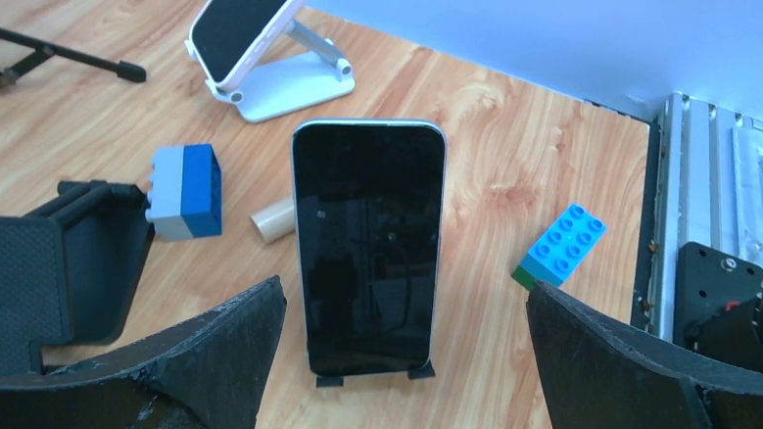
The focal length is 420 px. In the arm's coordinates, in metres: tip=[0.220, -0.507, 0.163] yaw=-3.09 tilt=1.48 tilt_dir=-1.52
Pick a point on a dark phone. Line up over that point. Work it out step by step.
Dark phone: at (369, 164)
Going straight down, the gripper lands at: (386, 393)
Offset right in the picture ≈ -0.017 m
Offset up in the picture ≈ 0.068 m
Picture right, in the arm's axes = (cos(yaw), sin(yaw)) = (cos(-3.09), sin(-3.09)) = (-0.999, -0.052)
Picture up, in the arm's axes = (-sin(yaw), cos(yaw)) = (0.052, -0.999)
Move = offset right · picture right + offset up · picture up = -0.017 · (-0.999, -0.052) + 0.068 · (0.052, -0.999) = (0.021, -0.067) m
New position = tip + move = (0.220, -0.507) + (0.021, -0.067) = (0.241, -0.574) m
Distance to move = √(0.021² + (-0.067)²) = 0.070 m
Lined up to begin with (within 0.02 m)? 0.070 ≥ 0.02, so no
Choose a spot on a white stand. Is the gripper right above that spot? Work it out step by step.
White stand: at (297, 82)
Going straight down, the gripper lands at: (386, 393)
Offset right in the picture ≈ -0.096 m
Offset up in the picture ≈ 0.273 m
Picture right, in the arm's axes = (cos(yaw), sin(yaw)) = (cos(-3.09), sin(-3.09)) = (-0.999, -0.052)
Picture up, in the arm's axes = (-sin(yaw), cos(yaw)) = (0.052, -0.999)
Move = offset right · picture right + offset up · picture up = -0.096 · (-0.999, -0.052) + 0.273 · (0.052, -0.999) = (0.110, -0.268) m
New position = tip + move = (0.220, -0.507) + (0.110, -0.268) = (0.330, -0.775) m
Distance to move = √(0.110² + (-0.268)²) = 0.290 m
Lined up (within 0.02 m)? 0.290 ≥ 0.02, so no
